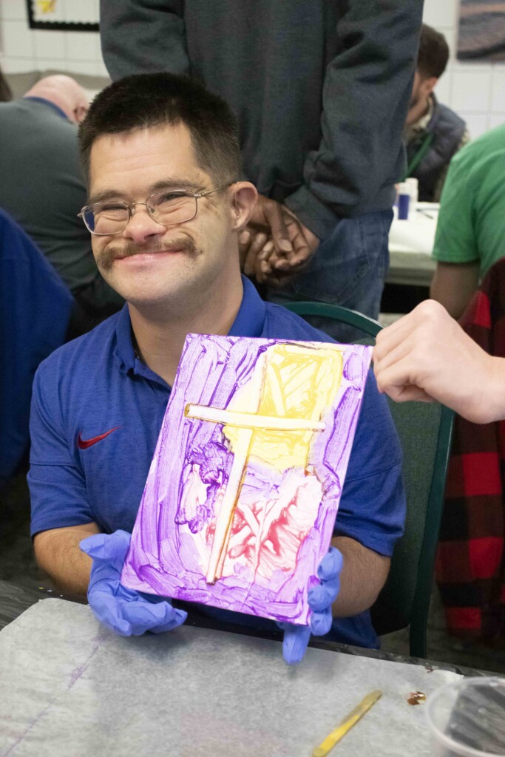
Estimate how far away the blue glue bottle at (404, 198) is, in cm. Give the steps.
Edges: (405, 180), (403, 220)
Real size ≈ 15.6 cm
Apparent size = √((405 − 403)² + (220 − 180)²) = 40 px
Focal length ≈ 800 px
Distance from the camera = focal length × real size / apparent size = 800 × 15.6 / 40 = 312.0 cm
